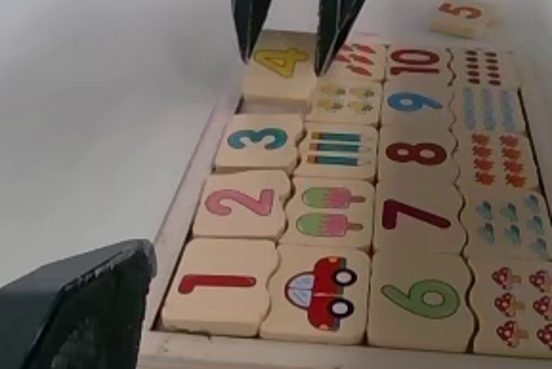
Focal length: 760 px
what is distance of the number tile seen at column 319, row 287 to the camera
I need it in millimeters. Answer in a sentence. The number tile seen at column 319, row 287 has a depth from the camera of 211 mm.
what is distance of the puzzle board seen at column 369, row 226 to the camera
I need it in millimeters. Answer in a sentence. The puzzle board seen at column 369, row 226 has a depth from the camera of 234 mm.
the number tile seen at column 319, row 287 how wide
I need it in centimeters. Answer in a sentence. Edge to edge, the number tile seen at column 319, row 287 spans 2.7 cm.
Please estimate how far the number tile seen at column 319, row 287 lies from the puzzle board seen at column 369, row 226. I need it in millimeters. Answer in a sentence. distance from the number tile seen at column 319, row 287 to the puzzle board seen at column 369, row 226 is roughly 32 mm
